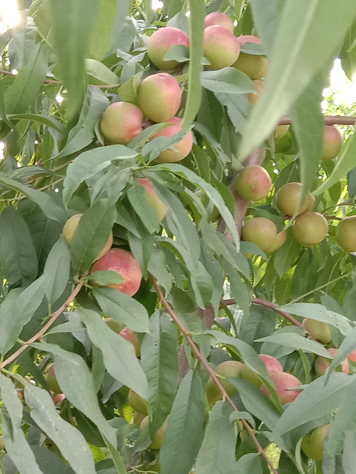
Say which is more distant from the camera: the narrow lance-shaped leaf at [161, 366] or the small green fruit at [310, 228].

small green fruit

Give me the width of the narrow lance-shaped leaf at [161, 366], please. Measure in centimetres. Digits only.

3.2

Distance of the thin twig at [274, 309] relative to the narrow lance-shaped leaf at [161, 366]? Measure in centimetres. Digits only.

19.8

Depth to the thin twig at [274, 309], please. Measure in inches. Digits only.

28.7

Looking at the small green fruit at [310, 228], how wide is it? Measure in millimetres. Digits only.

46

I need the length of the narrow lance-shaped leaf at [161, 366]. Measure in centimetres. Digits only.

11.4

